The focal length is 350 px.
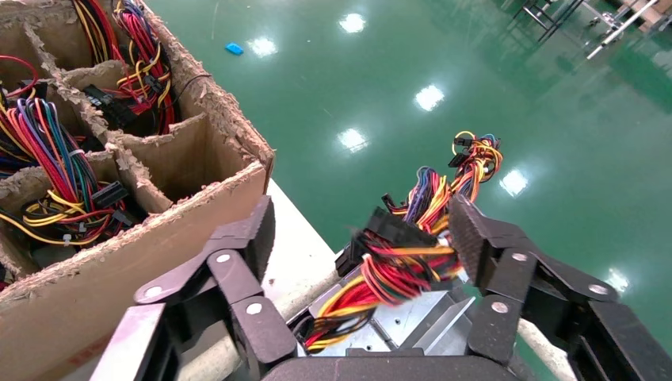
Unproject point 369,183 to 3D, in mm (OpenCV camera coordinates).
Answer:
(145, -49, 1611)

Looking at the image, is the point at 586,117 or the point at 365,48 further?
the point at 586,117

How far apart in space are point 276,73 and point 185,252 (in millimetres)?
1585

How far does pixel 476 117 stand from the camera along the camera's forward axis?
86.22 inches

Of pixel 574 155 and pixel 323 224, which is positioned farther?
pixel 574 155

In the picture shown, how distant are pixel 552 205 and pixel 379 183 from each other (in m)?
1.14

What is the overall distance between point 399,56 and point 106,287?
7.376ft

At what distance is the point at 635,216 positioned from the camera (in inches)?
88.50

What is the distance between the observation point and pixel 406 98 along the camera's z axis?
2032 mm

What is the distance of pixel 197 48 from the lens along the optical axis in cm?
164.7

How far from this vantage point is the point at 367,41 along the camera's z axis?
7.132ft

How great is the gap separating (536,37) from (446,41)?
4.062ft

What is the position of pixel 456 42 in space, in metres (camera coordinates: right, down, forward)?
(0.886, -1.143, 2.590)

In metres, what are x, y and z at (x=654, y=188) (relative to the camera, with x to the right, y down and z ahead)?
(2.316, -0.042, 2.504)

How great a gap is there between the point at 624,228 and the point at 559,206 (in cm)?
52.3

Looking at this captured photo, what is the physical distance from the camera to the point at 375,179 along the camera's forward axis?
64.39 inches

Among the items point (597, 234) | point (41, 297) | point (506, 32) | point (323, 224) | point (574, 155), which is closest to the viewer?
point (41, 297)

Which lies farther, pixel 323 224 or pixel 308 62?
pixel 308 62

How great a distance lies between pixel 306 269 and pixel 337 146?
3.746ft

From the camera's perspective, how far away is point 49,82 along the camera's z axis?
1.004ft

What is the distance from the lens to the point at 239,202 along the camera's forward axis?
1.074ft

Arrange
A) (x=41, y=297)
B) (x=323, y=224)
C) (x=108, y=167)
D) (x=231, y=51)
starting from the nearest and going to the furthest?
(x=41, y=297) → (x=108, y=167) → (x=323, y=224) → (x=231, y=51)

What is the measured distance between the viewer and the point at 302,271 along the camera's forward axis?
1.852 ft
